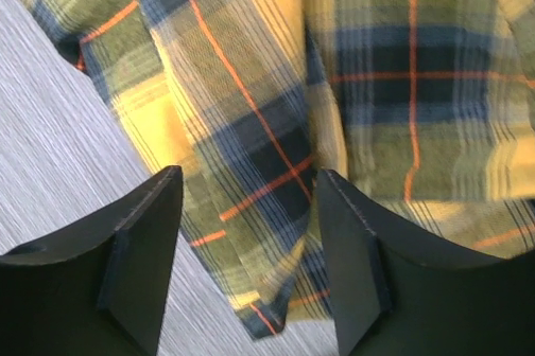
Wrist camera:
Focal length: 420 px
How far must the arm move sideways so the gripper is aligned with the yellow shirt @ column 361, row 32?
2.2 inches to the right
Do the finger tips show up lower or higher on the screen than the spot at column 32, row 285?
higher
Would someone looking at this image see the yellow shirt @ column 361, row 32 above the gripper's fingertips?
yes
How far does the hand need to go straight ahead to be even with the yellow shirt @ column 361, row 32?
3.4 inches
